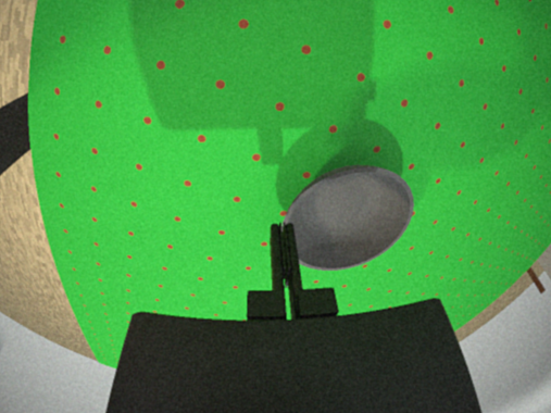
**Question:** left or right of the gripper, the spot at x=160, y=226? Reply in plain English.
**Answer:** Left, I think.

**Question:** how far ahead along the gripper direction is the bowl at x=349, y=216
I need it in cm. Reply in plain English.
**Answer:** Roughly 3.8 centimetres.

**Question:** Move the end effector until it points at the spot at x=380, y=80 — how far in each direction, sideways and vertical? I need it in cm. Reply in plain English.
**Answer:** Just 5.9 centimetres to the right and 7.7 centimetres up.

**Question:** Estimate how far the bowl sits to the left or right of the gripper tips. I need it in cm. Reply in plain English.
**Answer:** Roughly 5.6 centimetres to the right.

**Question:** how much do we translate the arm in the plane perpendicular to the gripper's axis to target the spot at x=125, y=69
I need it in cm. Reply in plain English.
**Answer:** The move is 9.0 centimetres to the left and 8.4 centimetres up.

